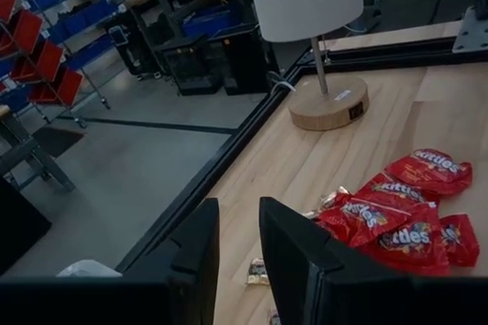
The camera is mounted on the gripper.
Would the red packet at (x=460, y=240) appear on the left or right if this photo were shown unmirrored? Answer: Right
Suppose a pointer is wrongly resting on the red packet at (x=460, y=240) instead of the lamp. To fix it, should it slide right or left in the picture? Answer: Left
In a re-render with exponential distance fog, which would show weaker contrast, the red packet at (x=460, y=240) or the lamp? Answer: The lamp
